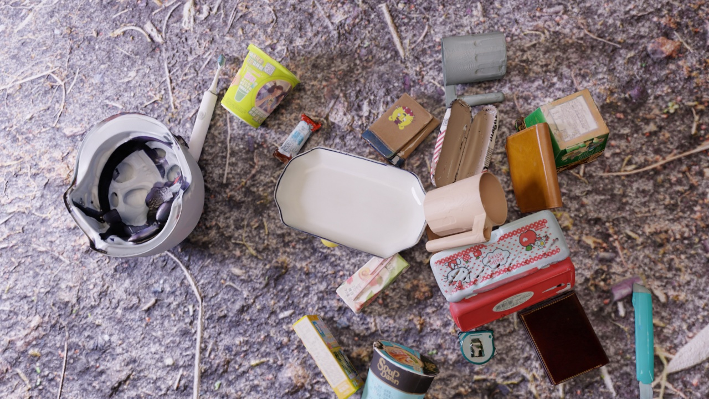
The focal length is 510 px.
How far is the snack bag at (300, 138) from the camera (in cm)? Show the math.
Edge pixels: (312, 119), (281, 161)
Physical size ≈ 9.6 cm
Size in pixels = √((312 − 281)² + (161 − 119)²) = 52 px
Depth = focal length × physical size ÷ size in pixels = 510 × 9.6 ÷ 52 = 94.2 cm
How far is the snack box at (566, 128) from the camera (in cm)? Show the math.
Edge pixels: (516, 129), (589, 92)
Physical size ≈ 13.1 cm
Size in pixels = √((589 − 516)² + (129 − 92)²) = 82 px
Depth = focal length × physical size ÷ size in pixels = 510 × 13.1 ÷ 82 = 81.5 cm
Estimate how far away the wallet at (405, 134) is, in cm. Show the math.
Edge pixels: (421, 105), (378, 153)
Physical size ≈ 11.4 cm
Size in pixels = √((421 − 378)² + (153 − 105)²) = 64 px
Depth = focal length × physical size ÷ size in pixels = 510 × 11.4 ÷ 64 = 90.8 cm
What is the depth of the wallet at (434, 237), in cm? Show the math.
Edge pixels: (426, 228), (498, 228)
Physical size ≈ 12.1 cm
Size in pixels = 498 − 426 = 72 px
Depth = focal length × physical size ÷ size in pixels = 510 × 12.1 ÷ 72 = 85.7 cm
